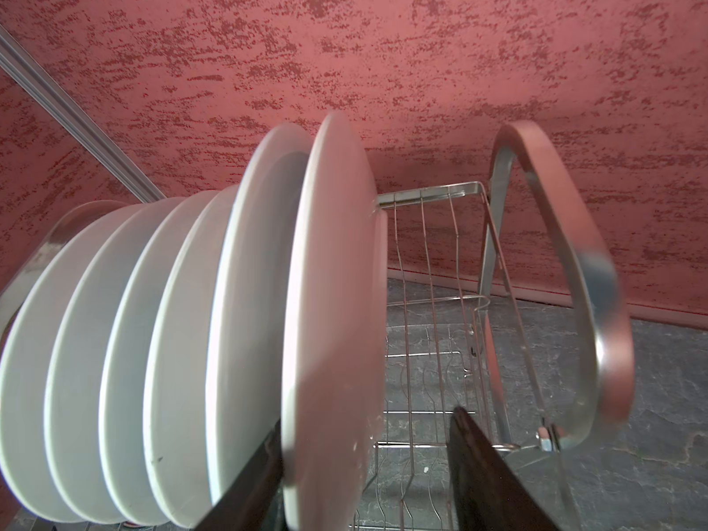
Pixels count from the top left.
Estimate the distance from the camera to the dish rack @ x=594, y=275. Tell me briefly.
Roughly 10.1 cm.
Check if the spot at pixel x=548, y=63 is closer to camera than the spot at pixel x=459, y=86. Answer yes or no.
Yes.
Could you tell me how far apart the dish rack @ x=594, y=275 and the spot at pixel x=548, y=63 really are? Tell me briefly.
Close to 25.6 cm.
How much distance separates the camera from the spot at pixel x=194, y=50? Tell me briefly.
Its depth is about 38.3 cm.
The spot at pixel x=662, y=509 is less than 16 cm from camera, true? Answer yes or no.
No.
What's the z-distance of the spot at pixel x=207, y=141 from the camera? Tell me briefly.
It's 51.8 cm away.
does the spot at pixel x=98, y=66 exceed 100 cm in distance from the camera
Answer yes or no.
No.
